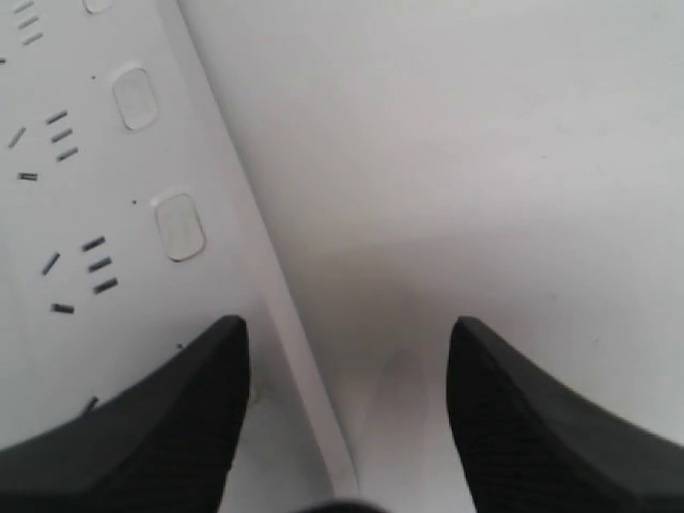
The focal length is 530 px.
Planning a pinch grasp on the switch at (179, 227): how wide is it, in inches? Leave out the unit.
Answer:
0.4
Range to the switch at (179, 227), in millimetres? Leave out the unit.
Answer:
142
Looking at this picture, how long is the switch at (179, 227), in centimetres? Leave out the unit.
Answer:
1.8
